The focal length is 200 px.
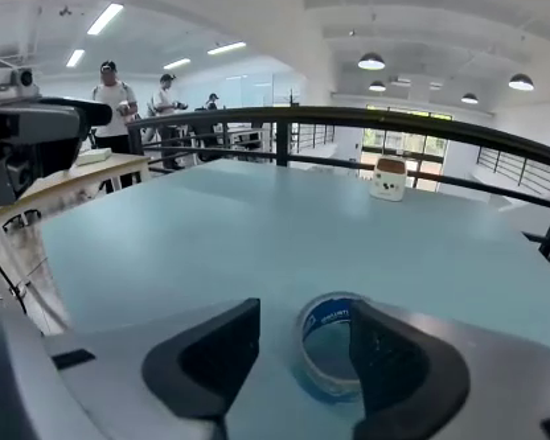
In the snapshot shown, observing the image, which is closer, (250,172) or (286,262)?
(286,262)

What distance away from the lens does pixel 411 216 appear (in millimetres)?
442

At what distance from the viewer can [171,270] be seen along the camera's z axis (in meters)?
0.303

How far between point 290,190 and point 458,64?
722.9cm

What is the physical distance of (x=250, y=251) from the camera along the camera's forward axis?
1.134 ft

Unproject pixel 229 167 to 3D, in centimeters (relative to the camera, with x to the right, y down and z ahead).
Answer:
(-20.3, -22.9, 85.3)

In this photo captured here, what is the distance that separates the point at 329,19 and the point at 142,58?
539.5cm

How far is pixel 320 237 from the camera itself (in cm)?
38.1

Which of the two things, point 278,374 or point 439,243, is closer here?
point 278,374

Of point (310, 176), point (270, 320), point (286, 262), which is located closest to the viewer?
point (270, 320)

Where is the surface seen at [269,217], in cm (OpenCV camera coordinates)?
(-1.4, -0.6, 45.6)

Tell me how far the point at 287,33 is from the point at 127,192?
455.6cm

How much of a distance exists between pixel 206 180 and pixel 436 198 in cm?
79.9

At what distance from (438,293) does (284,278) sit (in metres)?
0.229

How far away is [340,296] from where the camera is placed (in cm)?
19.0

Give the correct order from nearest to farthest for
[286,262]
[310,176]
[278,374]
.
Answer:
[278,374] → [286,262] → [310,176]

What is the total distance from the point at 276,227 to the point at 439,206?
492mm

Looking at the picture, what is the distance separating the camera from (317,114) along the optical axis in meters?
0.767

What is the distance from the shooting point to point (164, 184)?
0.660 metres

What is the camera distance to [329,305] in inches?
7.50

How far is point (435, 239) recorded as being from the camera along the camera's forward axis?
0.347 m

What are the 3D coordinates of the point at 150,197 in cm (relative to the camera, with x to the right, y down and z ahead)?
(-37.9, -6.1, 56.1)
